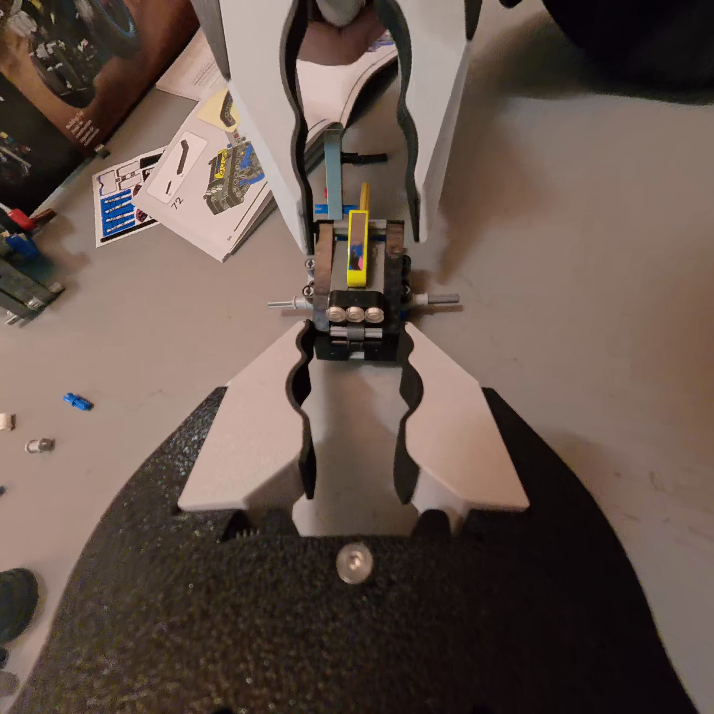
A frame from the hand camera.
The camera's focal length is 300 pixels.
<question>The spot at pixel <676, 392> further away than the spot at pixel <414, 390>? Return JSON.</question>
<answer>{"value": true}</answer>
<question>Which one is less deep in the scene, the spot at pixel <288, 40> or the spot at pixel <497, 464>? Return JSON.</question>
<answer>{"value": "spot at pixel <497, 464>"}</answer>
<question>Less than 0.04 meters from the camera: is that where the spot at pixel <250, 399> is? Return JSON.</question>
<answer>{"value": false}</answer>
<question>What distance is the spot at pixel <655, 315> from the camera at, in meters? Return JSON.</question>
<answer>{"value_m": 0.148}</answer>
